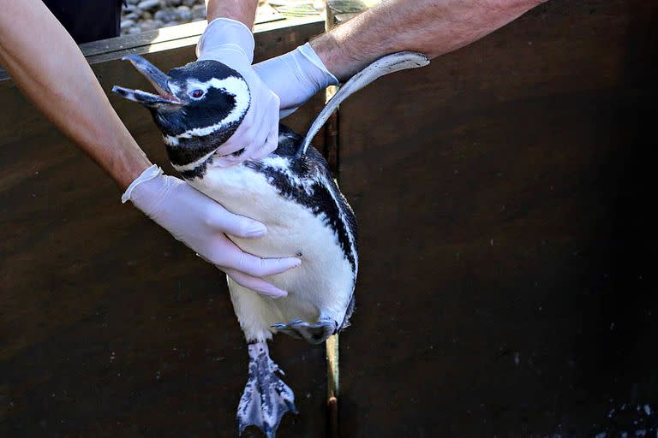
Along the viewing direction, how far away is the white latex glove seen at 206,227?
approx. 1.44 meters
